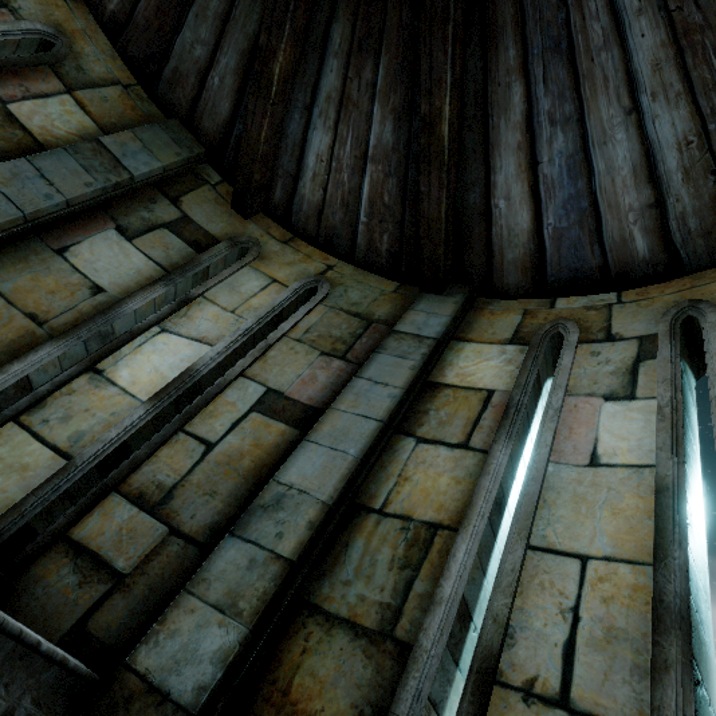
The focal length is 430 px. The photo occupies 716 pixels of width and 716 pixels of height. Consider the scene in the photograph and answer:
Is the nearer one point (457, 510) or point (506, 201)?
point (457, 510)

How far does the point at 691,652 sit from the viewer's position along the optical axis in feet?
4.85

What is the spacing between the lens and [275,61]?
3.86 m

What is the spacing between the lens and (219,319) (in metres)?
4.09

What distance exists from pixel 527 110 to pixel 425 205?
1049mm

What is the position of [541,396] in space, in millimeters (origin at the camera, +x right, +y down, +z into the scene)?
(1484, 312, 3398)

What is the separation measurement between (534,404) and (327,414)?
61.9 inches

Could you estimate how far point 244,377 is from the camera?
3649 mm

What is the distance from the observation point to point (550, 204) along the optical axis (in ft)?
12.0

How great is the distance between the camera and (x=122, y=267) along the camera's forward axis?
4.09 metres

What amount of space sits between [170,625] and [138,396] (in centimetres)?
179

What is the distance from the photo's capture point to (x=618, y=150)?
3.23 meters

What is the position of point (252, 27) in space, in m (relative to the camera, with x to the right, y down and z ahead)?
(-0.95, -2.99, 4.08)

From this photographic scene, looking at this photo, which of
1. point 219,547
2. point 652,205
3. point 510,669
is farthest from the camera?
point 652,205

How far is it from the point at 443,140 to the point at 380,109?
77cm

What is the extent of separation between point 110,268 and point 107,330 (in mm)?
647

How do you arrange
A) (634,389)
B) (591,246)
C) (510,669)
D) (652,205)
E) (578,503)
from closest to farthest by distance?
(510,669), (578,503), (634,389), (652,205), (591,246)

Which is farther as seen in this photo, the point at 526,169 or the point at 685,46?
the point at 526,169

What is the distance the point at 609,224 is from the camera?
3.53 metres

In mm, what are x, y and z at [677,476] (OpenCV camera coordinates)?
(1600, 594, 2054)

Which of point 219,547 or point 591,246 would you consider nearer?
point 219,547

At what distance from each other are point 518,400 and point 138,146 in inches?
178

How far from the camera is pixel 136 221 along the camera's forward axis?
173 inches
